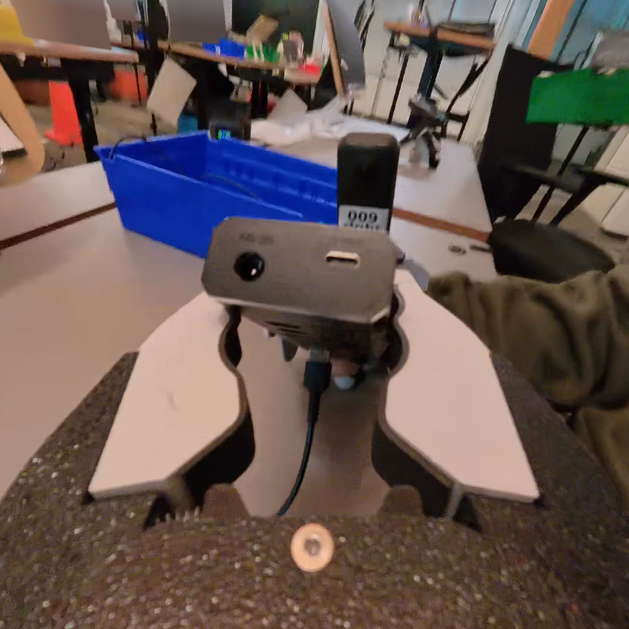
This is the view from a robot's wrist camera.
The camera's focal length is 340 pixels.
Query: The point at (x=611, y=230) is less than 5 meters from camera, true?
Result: yes
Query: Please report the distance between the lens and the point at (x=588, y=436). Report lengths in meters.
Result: approximately 0.292 meters
